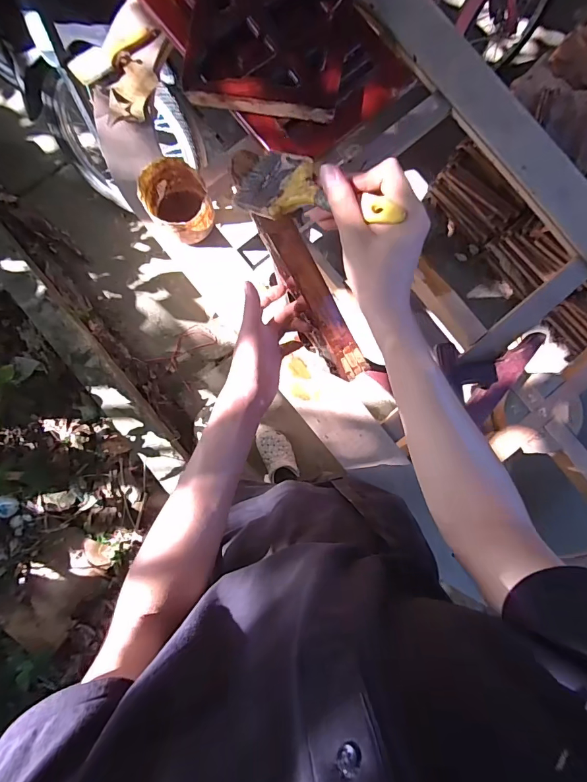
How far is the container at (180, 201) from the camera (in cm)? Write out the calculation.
Edges: (154, 161), (201, 242)
Actual size ≈ 17.9 cm
Apparent size = sqrt((201 - 154)^2 + (242 - 161)^2) = 94 px
Focal length ≈ 390 px
Depth = focal length * actual size / apparent size = 390 * 17.9 / 94 = 74.3 cm
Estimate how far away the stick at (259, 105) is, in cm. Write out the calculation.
Edges: (187, 97), (333, 117)
Actual size ≈ 29.4 cm
Apparent size = sqrt((333 - 187)^2 + (117 - 97)^2) = 147 px
Depth = focal length * actual size / apparent size = 390 * 29.4 / 147 = 78.0 cm
